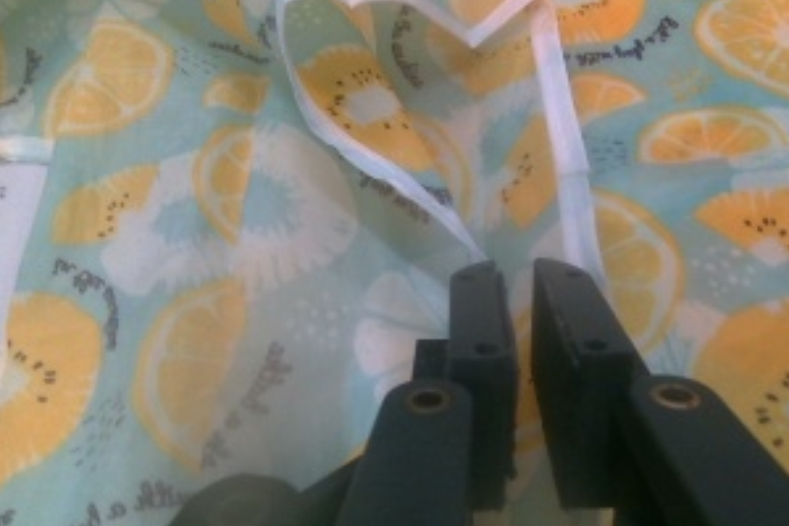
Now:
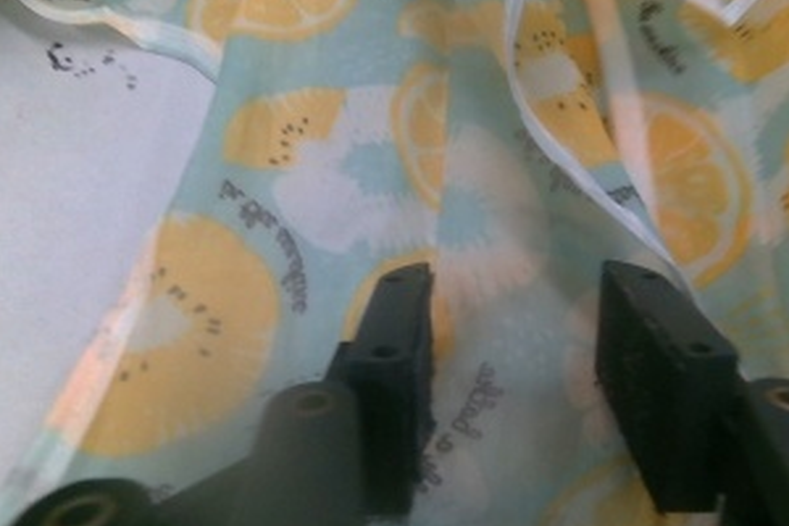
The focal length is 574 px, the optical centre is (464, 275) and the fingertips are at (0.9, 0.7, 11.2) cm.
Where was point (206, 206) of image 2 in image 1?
[42, 283]
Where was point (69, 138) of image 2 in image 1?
out of view
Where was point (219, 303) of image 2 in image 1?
[54, 358]
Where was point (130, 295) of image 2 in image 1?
out of view
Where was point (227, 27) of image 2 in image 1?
[56, 132]
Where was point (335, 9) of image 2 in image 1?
[149, 97]
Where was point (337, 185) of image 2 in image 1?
[149, 241]
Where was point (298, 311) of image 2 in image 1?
[111, 349]
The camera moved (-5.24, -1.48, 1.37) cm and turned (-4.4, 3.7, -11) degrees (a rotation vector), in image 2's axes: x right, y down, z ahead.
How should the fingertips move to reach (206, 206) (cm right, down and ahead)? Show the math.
Match in image 1: (42, 283)
Lens distortion: small
Without the rotation = (42, 283) rotated by (4.4, -3.7, 11) degrees = (-10, 149)
Disparity in x = -10 - 206 = -216 px
Pixels from centre = -10 - 464 = -474 px
Depth = (focal length * move right - pixels from centre * move ahead) / disparity = (574 * (-5.24) - (-474) * 1.37) / (-216) = (-3007.76 - (-649.38)) / (-216) = -2358.38 / (-216) = 10.9 cm
Right of the camera = (x - centre x) * depth / focal length = (206 - 464) * 10.9 / 574 = -4.9 cm
Down from the camera = (y - centre y) * depth / focal length = (206 - 275) * 10.9 / 574 = -1.3 cm
Offset = (right, down, depth) - fingertips = (-4.9, -1.3, 10.9) - (0.9, 0.7, 11.2) = (-5.8, -2.0, -0.3) cm
Between the fingers? no
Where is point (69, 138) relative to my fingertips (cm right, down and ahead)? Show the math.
Match in image 1: out of view, so can't triangulate
Estimated depth: about 13.7 cm
Right of the camera = (x - centre x) * depth / focal length = (69 - 464) * 13.7 / 574 = -9.4 cm
Down from the camera = (y - centre y) * depth / focal length = (138 - 275) * 13.7 / 574 = -3.3 cm
Offset = (right, down, depth) - fingertips = (-9.4, -3.3, 13.7) - (0.9, 0.7, 11.2) = (-10.3, -4.0, 2.5) cm
Between the fingers? no
